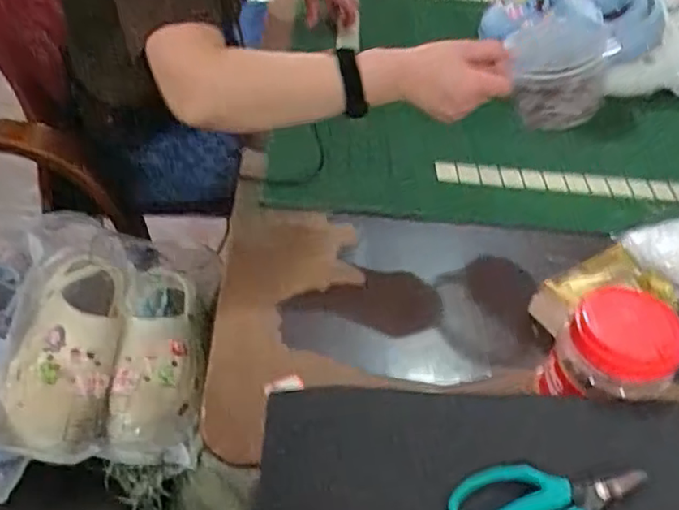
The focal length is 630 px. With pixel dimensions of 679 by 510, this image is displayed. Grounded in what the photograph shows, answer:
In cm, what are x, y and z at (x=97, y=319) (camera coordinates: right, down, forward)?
(-30.0, 8.0, 78.0)

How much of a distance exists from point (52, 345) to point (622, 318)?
2.059 feet

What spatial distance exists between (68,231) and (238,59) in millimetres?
390

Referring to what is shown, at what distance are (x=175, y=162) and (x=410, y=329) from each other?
1.863 ft

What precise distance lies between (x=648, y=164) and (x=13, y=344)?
1041 millimetres

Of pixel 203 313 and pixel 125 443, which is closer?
pixel 125 443

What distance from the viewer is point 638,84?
107.1cm

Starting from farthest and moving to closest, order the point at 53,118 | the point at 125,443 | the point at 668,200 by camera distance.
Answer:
1. the point at 53,118
2. the point at 668,200
3. the point at 125,443

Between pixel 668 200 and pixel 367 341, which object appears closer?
pixel 367 341

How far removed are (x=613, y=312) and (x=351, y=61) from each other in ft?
1.181

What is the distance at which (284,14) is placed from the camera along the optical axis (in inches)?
52.31

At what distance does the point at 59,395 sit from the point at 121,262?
7.87 inches

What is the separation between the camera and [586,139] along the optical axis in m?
1.112

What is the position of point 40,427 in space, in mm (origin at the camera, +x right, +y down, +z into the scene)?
(-333, 192, 699)

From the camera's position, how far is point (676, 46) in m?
1.021

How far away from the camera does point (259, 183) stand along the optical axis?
85.6 cm

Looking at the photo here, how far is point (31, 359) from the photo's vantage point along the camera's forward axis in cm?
75.5

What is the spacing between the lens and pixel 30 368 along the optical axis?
74.6cm

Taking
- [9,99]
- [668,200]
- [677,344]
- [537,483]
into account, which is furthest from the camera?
[9,99]

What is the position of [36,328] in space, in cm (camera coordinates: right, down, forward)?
(-37.1, 9.0, 76.9)

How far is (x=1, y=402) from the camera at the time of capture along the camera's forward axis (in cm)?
72.2

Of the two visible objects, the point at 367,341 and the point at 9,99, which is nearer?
the point at 367,341

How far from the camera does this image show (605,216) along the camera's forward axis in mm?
874
